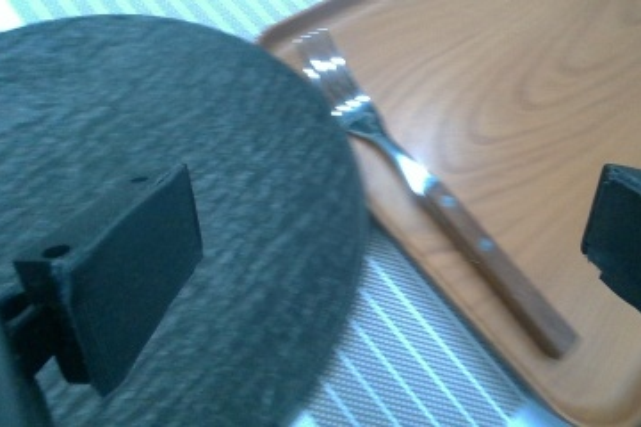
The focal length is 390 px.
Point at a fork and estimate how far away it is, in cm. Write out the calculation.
Position in the image: (328, 73)
Edge pixels: (301, 38), (562, 355)
Apparent size = √((562 − 301)² + (355 − 38)²) = 411 px
Actual size ≈ 21.9 cm
Depth = focal length × actual size / apparent size = 390 × 21.9 / 411 = 20.8 cm
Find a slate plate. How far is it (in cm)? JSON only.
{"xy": [127, 93], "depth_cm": 18.2}
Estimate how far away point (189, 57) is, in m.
0.191
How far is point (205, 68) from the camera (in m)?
0.191
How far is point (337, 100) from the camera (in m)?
0.211
